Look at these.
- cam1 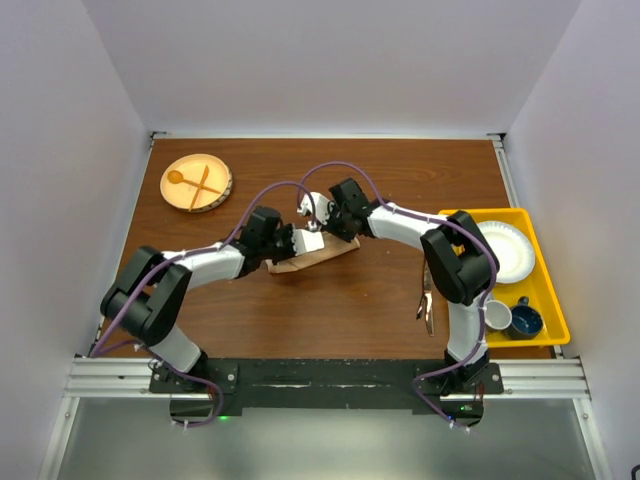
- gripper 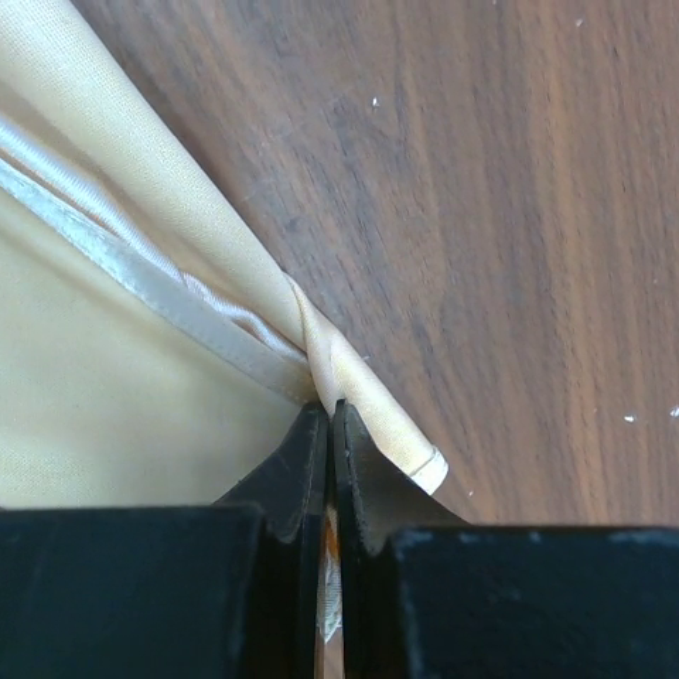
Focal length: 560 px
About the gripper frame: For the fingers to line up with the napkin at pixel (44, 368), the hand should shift 0.069 metres to the left.
